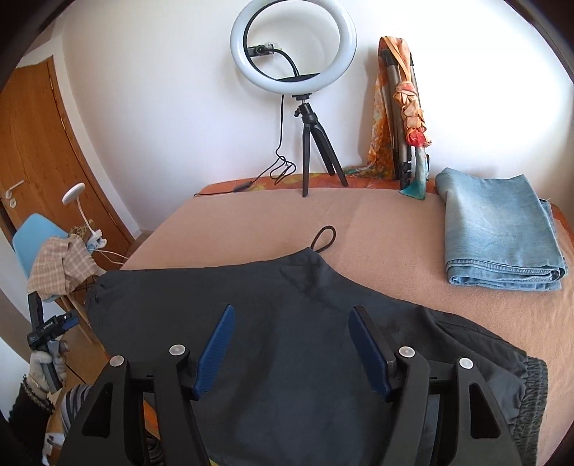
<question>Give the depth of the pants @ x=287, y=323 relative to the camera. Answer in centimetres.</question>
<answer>24.4 cm.</answer>
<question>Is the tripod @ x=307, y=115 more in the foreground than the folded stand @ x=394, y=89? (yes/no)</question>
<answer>No.</answer>
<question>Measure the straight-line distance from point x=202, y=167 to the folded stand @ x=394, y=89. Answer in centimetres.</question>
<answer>64.0 cm.</answer>
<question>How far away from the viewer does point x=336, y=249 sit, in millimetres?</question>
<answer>324 mm.</answer>
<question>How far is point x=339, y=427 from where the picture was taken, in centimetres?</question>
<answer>14.4 cm.</answer>
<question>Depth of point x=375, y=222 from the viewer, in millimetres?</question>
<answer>342 mm.</answer>
